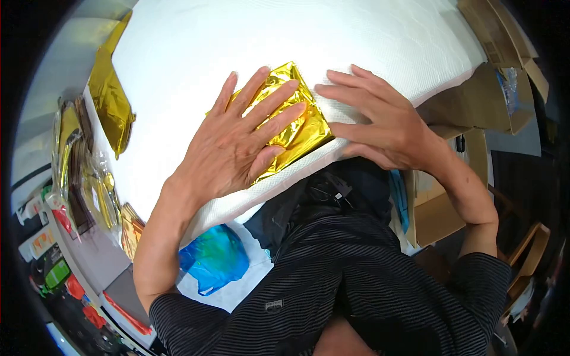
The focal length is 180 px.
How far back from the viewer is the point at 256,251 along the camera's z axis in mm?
1128

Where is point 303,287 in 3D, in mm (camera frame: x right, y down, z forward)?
(18, 142, 236)

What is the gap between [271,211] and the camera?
0.45m

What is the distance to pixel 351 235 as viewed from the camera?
1.058ft

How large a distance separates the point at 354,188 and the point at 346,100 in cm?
27.1

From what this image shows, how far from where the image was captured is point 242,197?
261mm

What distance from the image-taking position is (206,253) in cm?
94.5

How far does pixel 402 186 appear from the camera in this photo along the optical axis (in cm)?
54.0

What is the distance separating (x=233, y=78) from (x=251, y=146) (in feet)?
0.33

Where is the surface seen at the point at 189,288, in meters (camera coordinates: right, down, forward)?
(-0.901, 0.877, 1.258)

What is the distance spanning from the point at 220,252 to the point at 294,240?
2.567 feet

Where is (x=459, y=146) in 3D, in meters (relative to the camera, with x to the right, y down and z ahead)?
(0.779, -0.197, 0.559)

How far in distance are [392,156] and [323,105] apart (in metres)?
0.10

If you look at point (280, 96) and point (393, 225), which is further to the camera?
point (393, 225)

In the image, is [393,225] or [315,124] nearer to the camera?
[315,124]

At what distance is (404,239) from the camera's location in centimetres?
55.5

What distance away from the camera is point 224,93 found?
0.20 m

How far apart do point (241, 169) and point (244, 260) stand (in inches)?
39.58

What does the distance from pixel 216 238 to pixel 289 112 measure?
96.4 centimetres

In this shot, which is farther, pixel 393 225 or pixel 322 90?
pixel 393 225

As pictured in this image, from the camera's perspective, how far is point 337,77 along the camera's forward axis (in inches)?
6.94
